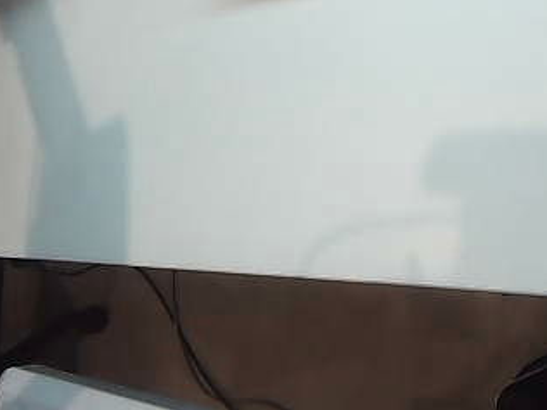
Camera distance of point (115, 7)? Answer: roughly 54.9 centimeters
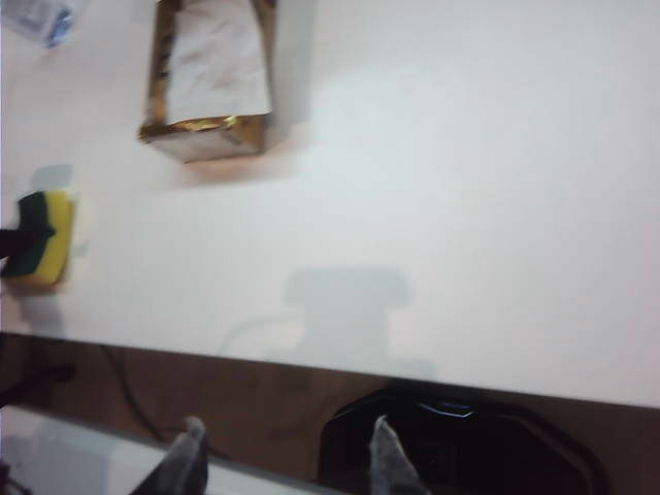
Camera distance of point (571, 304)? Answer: roughly 27.1 centimeters
